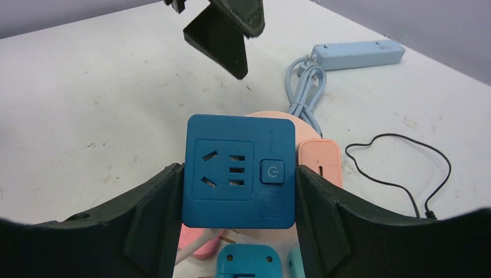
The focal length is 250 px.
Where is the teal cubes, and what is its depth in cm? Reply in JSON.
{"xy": [249, 263], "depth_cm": 22.1}
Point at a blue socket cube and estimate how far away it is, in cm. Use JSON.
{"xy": [231, 151], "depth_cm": 13.0}
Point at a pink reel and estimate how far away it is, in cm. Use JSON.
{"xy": [301, 131], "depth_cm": 18.6}
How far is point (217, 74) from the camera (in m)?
0.43
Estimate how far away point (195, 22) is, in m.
0.25
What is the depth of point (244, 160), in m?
0.13
